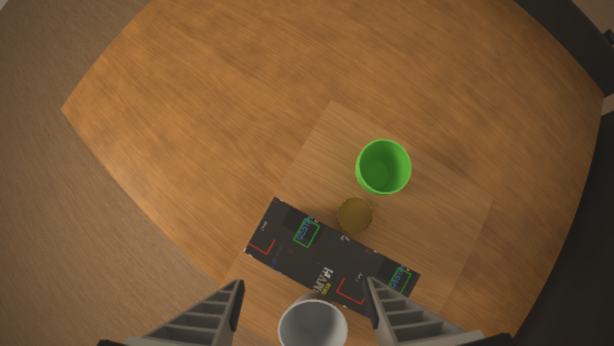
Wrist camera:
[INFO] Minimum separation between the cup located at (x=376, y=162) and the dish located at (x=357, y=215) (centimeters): 1.6
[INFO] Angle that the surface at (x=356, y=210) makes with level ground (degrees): 0
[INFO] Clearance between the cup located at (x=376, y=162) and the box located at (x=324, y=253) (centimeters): 7.2
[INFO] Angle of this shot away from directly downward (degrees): 10
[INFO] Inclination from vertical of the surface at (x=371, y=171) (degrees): 90
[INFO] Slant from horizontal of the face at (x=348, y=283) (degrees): 0
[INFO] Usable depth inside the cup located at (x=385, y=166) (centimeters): 6.9
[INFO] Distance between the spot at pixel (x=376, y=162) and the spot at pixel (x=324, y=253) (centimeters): 26.1
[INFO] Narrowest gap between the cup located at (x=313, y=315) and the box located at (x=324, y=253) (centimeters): 3.0
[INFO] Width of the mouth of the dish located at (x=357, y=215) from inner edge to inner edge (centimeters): 5.5
